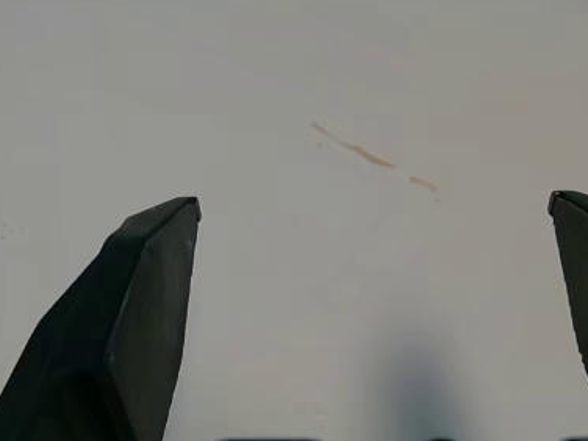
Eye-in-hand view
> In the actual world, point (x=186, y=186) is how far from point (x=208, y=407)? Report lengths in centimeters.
About 9 centimetres
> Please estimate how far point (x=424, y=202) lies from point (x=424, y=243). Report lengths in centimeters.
About 2 centimetres
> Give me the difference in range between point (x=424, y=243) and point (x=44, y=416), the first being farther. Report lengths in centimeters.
About 15 centimetres
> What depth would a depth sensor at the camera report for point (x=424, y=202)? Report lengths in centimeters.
About 24 centimetres
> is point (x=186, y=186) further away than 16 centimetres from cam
Yes
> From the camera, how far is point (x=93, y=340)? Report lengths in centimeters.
About 8 centimetres
